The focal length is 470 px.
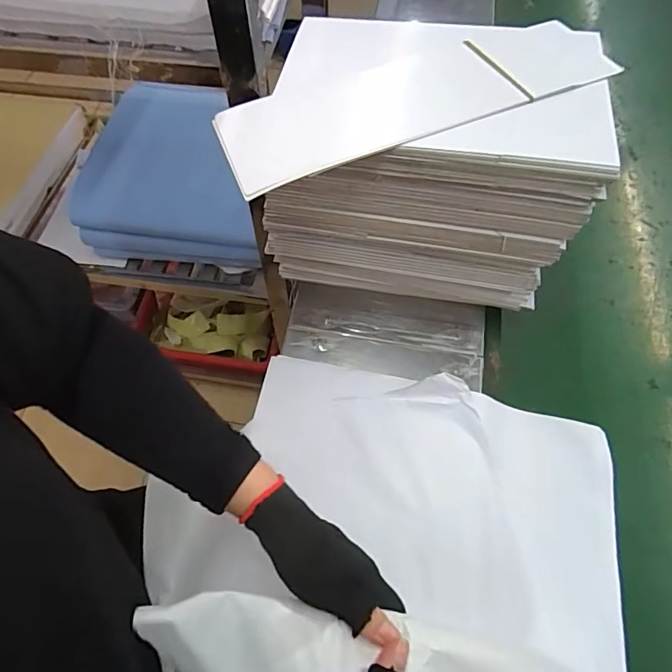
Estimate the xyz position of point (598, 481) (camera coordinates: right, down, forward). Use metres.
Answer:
(0.267, 0.146, 0.503)

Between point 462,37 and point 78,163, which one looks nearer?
point 462,37

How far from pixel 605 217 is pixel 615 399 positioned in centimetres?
27.7

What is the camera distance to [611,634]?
46.5cm

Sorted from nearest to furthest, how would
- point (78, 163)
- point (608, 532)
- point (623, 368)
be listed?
point (608, 532), point (623, 368), point (78, 163)

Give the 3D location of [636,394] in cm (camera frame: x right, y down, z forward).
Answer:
(34.8, 6.5, 56.8)

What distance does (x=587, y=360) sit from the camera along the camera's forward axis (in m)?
0.590

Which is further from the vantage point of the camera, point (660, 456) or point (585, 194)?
point (660, 456)

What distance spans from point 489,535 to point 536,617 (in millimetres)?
78

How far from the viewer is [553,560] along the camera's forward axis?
484 mm

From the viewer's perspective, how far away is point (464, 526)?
0.492 meters

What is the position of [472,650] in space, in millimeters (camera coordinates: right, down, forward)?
(98, 227, 363)

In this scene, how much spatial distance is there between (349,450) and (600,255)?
442 mm

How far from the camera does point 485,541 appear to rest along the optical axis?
1.606ft

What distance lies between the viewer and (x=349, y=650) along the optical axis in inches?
13.66

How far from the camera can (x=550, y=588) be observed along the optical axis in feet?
1.567

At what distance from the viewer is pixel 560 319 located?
0.606m

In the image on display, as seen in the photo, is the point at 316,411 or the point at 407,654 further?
the point at 316,411

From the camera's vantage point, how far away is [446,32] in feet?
1.518

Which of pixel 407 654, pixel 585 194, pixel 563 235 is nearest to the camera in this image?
pixel 407 654

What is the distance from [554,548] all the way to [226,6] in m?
0.603

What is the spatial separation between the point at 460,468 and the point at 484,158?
0.304 metres

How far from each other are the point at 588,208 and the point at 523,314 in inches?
8.23
